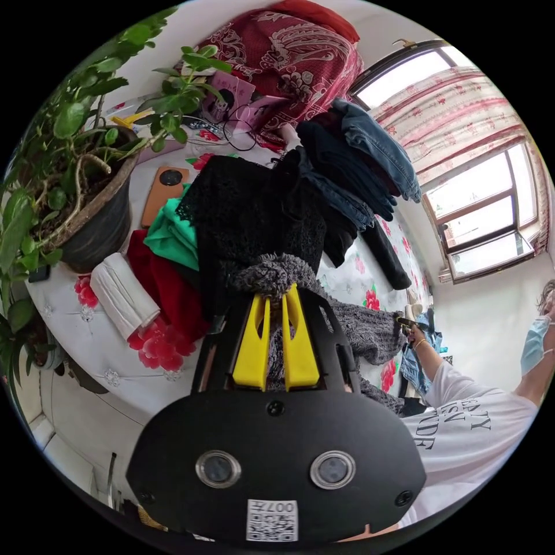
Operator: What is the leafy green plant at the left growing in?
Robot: A dark pot
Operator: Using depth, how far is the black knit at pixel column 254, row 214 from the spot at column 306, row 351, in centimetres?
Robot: 20
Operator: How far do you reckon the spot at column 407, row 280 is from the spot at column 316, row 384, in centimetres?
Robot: 92
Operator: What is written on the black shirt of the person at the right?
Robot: The shirt is white, not black, with dark lettering.
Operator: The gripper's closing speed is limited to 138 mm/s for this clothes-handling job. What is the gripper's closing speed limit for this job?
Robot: The gripper's closing speed is limited to 138 mm/s.
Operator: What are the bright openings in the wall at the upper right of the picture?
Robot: Windows
